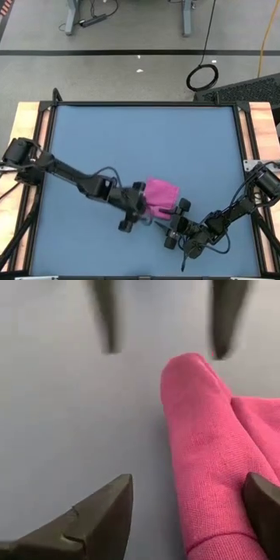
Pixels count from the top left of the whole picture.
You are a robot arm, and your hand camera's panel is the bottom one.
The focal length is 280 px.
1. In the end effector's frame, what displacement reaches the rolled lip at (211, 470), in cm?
Right: 0.8 centimetres / up: 0.5 centimetres / forward: 0.1 centimetres
